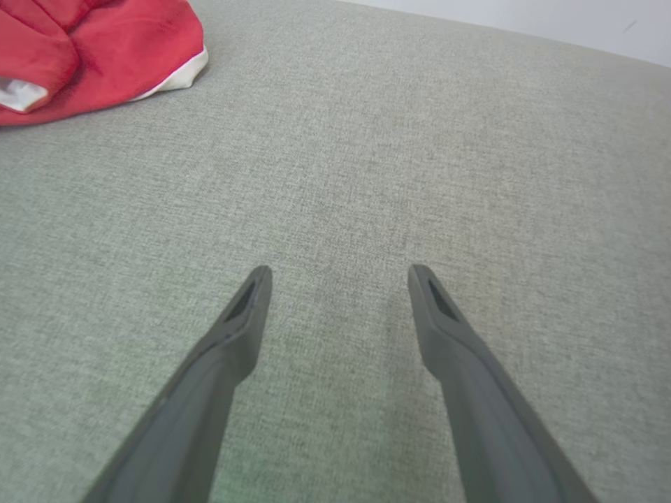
[request] Can you tell how far the spot at pixel column 337, row 293 is from the camera? (Unit: inches) Digits only.
[reply] 5
[request] distance from the spot at pixel column 98, row 176 to the spot at pixel column 530, row 61? (Unit: inches) Digits only.
[reply] 11
[request] What is the depth value of the spot at pixel column 536, row 179? (Unit: inches) Digits only.
[reply] 6
